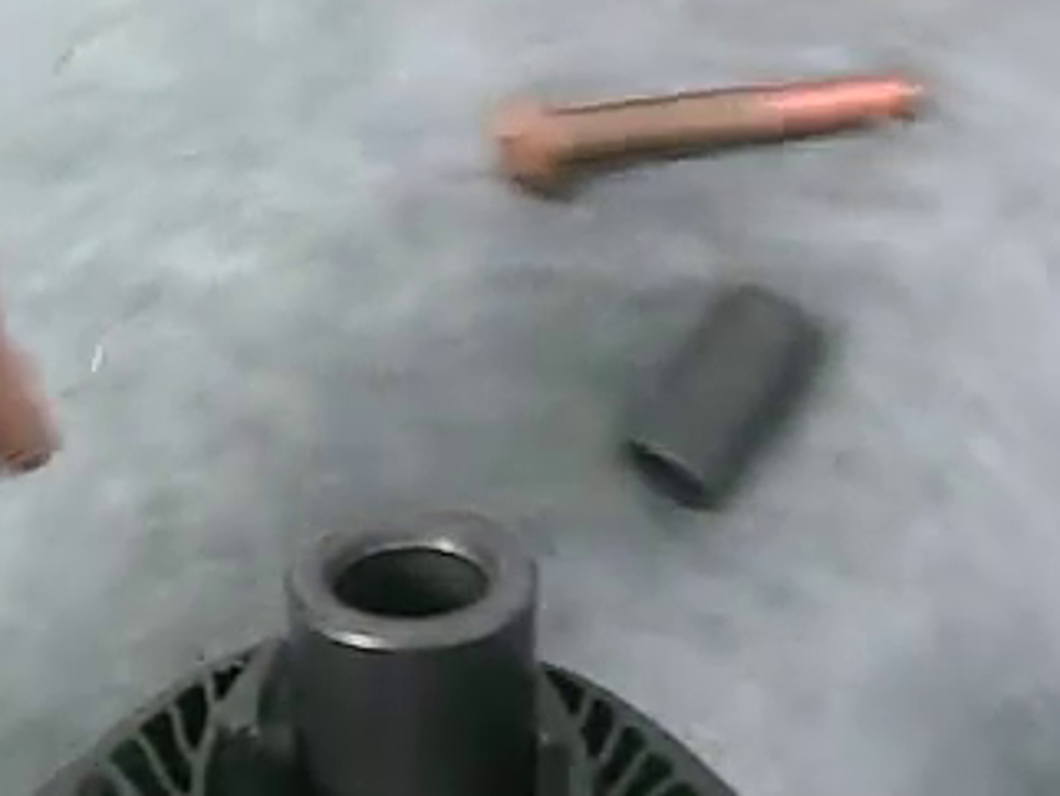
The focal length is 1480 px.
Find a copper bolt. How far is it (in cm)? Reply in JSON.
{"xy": [551, 146], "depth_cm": 26.2}
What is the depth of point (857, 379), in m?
0.246
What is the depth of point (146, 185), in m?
0.296
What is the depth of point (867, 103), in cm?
26.1
